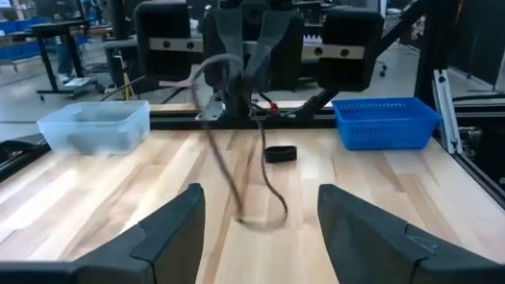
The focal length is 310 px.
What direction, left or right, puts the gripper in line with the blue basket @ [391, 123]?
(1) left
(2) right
2
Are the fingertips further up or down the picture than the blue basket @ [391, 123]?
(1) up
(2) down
2
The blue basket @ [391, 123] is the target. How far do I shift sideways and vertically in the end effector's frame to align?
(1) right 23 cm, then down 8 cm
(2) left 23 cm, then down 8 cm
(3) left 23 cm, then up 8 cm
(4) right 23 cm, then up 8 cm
1
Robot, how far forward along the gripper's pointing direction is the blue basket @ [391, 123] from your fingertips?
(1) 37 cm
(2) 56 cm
1
